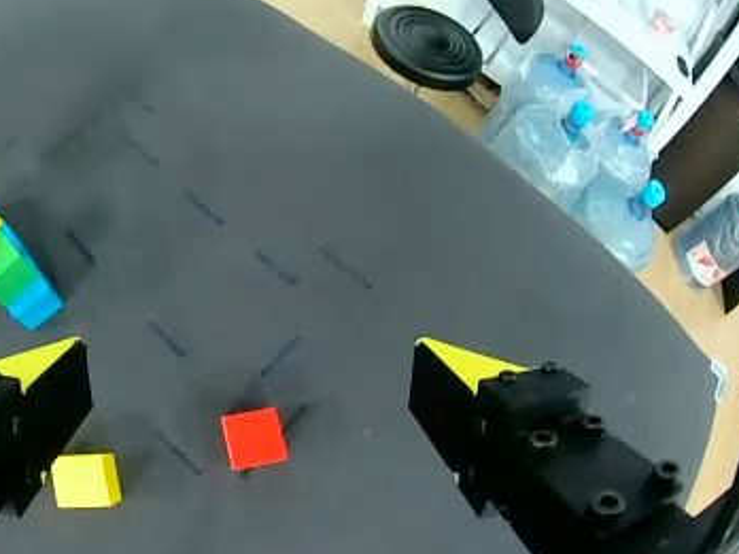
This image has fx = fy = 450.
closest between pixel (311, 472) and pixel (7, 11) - Pixel (311, 472).
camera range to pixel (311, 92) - 362 mm.
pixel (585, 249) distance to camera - 380 mm.
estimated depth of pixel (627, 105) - 1187 mm.
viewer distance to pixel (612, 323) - 360 mm.
